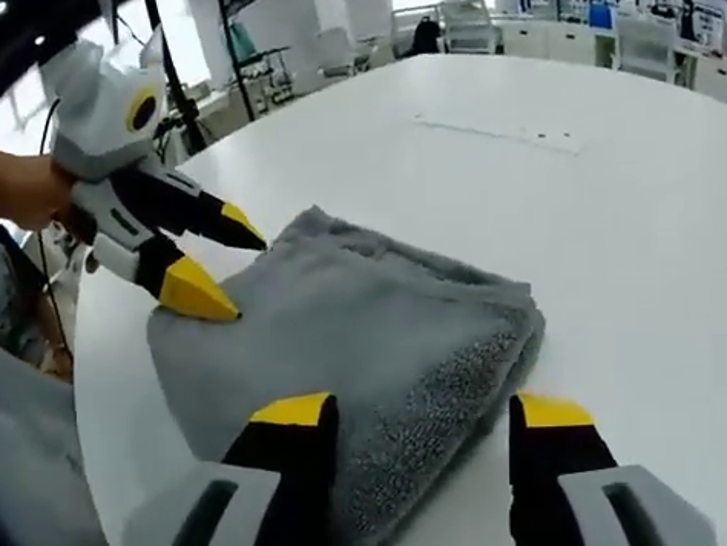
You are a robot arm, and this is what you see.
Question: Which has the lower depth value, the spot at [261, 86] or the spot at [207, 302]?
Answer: the spot at [207, 302]

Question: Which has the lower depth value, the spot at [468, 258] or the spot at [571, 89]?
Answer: the spot at [468, 258]

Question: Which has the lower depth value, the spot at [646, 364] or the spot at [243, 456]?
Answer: the spot at [243, 456]

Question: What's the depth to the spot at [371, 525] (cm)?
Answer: 8.7 cm

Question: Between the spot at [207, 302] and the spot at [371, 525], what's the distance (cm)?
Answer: 14.1 cm

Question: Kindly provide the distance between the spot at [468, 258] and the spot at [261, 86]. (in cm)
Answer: 245.3 cm

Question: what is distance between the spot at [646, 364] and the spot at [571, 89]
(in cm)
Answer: 56.0 cm

